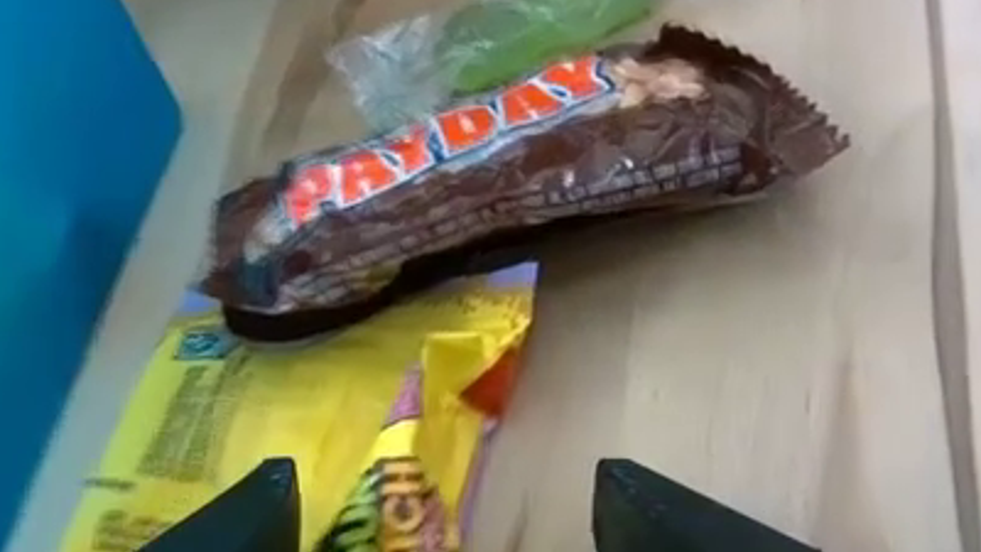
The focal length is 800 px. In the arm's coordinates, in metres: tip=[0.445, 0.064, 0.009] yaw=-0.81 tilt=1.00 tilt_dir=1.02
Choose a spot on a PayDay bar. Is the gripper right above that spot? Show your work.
PayDay bar: at (530, 138)
Where the gripper would land: (450, 491)
Offset right in the image ≈ 0.021 m
Offset up in the image ≈ 0.048 m
Image right, in the arm's axes = (cos(yaw), sin(yaw)) = (cos(-0.81), sin(-0.81)) = (0.689, -0.724)
Image up, in the arm's axes = (-sin(yaw), cos(yaw)) = (0.724, 0.689)
Move = offset right * image right + offset up * image up = 0.021 * (0.689, -0.724) + 0.048 * (0.724, 0.689) = (0.049, 0.018) m
New position = tip + move = (0.445, 0.064) + (0.049, 0.018) = (0.494, 0.082) m
Distance to move = sqrt(0.049^2 + 0.018^2) = 0.052 m
Lined up (within 0.02 m)? 0.052 >= 0.02, so no
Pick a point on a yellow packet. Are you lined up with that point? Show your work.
Yellow packet: at (322, 482)
Where the gripper would land: (450, 491)
Offset right in the image ≈ -0.018 m
Offset up in the image ≈ 0.004 m
Image right, in the arm's axes = (cos(yaw), sin(yaw)) = (cos(-0.81), sin(-0.81)) = (0.689, -0.724)
Image up, in the arm's axes = (-sin(yaw), cos(yaw)) = (0.724, 0.689)
Move = offset right * image right + offset up * image up = -0.018 * (0.689, -0.724) + 0.004 * (0.724, 0.689) = (-0.010, 0.016) m
New position = tip + move = (0.445, 0.064) + (-0.010, 0.016) = (0.435, 0.080) m
Distance to move = sqrt((-0.010)^2 + 0.016^2) = 0.019 m
Lined up (within 0.02 m)? 0.019 < 0.02, so yes
